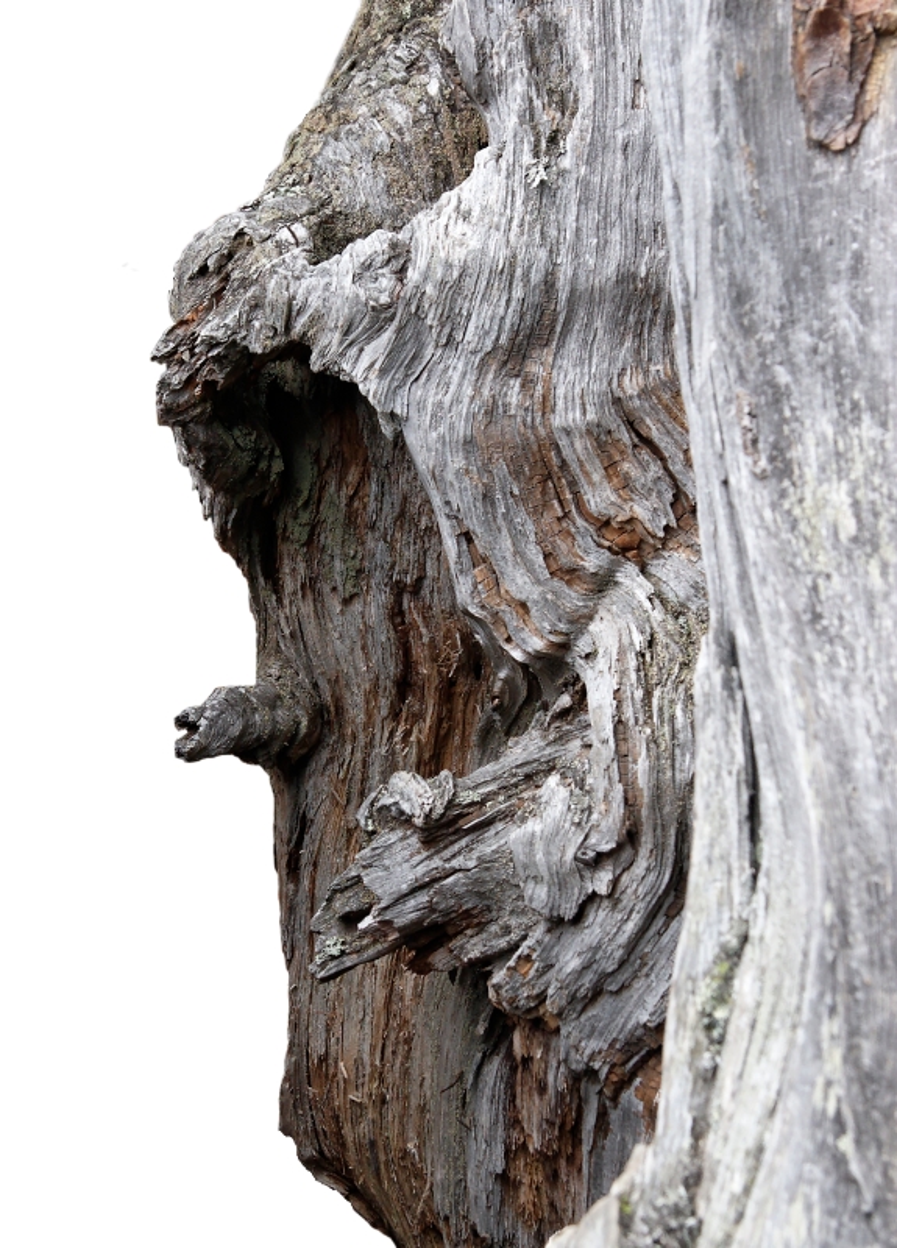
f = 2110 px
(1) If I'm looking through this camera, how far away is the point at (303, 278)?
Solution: 4.5 ft.
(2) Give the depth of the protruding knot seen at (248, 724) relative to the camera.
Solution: 4.8 ft.
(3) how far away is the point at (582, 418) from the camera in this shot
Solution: 4.2 ft.
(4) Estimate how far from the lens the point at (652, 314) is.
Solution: 4.3 ft.
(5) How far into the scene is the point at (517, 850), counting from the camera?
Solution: 4.1 ft.
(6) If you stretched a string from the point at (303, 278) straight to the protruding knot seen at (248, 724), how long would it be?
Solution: 1.0 ft.
